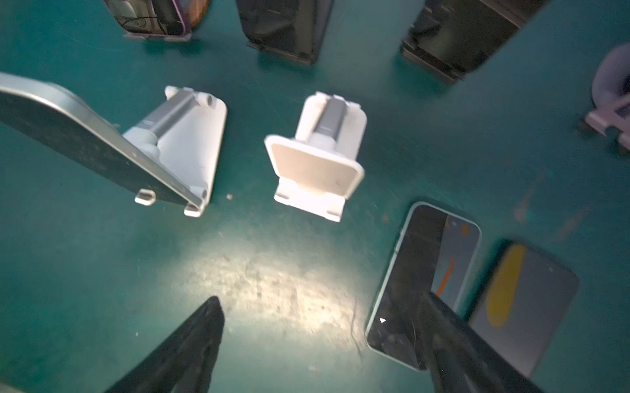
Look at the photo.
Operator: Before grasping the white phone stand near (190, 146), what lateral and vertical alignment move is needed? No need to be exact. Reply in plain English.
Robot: That's 13 cm left and 2 cm up.
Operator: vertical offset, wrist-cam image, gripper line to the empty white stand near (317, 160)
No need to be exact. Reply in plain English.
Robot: Estimate: 4 cm up.
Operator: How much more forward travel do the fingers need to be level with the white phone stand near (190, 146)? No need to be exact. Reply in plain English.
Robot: Looks like 16 cm.
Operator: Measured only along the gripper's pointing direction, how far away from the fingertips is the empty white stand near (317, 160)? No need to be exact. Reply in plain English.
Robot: 7 cm ahead.
